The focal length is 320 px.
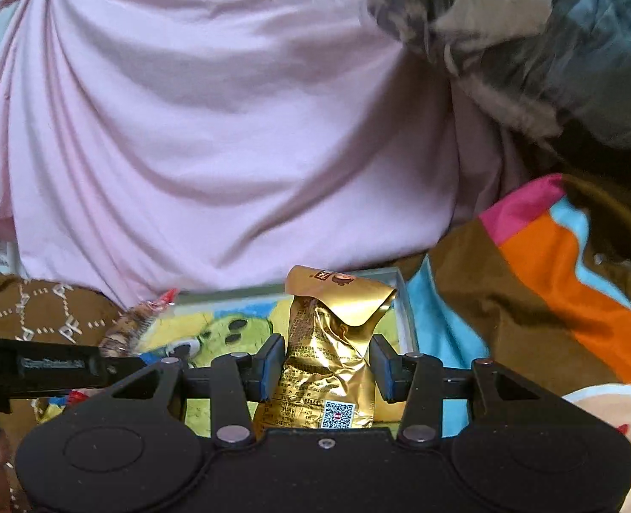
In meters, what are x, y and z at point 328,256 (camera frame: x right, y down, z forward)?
(0.015, 0.000, 0.386)

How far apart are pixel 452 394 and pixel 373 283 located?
0.069 metres

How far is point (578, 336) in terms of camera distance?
0.149 m

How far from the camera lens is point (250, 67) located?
386 millimetres

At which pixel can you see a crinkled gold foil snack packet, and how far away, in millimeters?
[327,346], 129 millimeters

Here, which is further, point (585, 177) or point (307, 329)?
point (585, 177)

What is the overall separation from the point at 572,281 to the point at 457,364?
0.111 m

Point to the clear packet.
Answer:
(132, 321)

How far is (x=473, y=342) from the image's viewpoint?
0.670ft

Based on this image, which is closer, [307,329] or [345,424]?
[345,424]

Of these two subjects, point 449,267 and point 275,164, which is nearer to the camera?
point 449,267

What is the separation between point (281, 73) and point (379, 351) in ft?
1.355

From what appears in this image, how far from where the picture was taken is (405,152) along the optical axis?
1.357 feet

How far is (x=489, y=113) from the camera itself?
31.1 centimetres

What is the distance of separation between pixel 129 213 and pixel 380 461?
453 mm

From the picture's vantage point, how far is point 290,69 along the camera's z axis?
1.292 ft

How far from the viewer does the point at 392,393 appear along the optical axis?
0.304 ft

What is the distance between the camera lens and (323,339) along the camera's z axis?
0.432ft

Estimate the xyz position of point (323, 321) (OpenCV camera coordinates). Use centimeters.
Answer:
(0.3, 2.9, 13.9)
